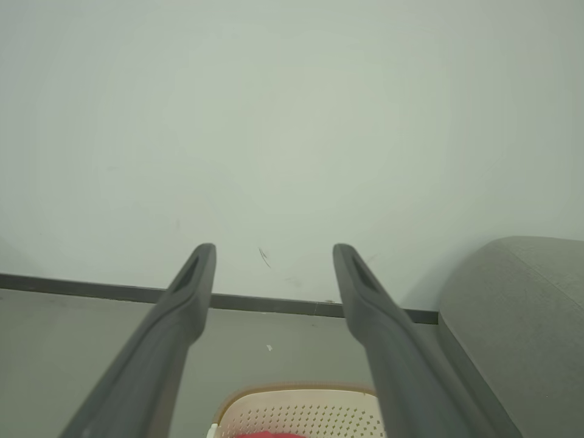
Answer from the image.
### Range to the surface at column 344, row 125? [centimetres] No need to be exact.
58

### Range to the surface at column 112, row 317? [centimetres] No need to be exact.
68

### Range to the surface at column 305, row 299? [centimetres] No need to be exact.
79

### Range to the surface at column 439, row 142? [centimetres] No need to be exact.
61

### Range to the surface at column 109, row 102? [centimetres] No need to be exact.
53

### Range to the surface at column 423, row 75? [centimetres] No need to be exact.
55

